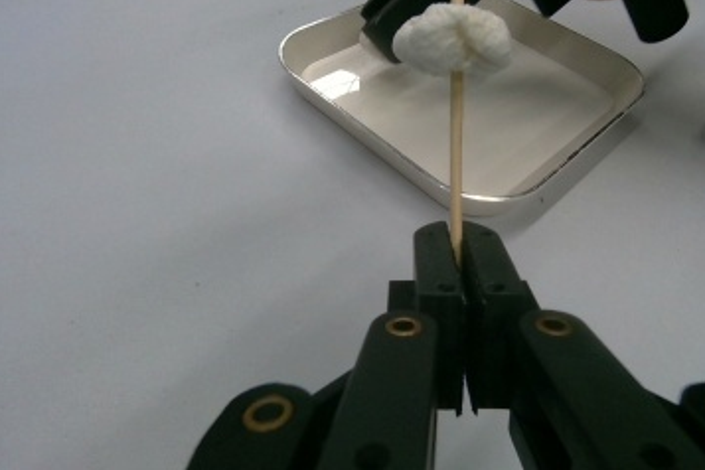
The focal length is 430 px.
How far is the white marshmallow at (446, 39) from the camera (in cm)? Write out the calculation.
Actual size ≈ 2.6 cm
Opposite edges: (393, 39), (510, 39)
Size in pixels = 510 − 393 = 117 px
Distance from the camera = focal length × actual size ÷ size in pixels = 430 × 2.6 ÷ 117 = 9.6 cm
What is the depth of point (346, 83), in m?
0.224
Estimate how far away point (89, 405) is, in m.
0.125
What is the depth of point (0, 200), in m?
0.165
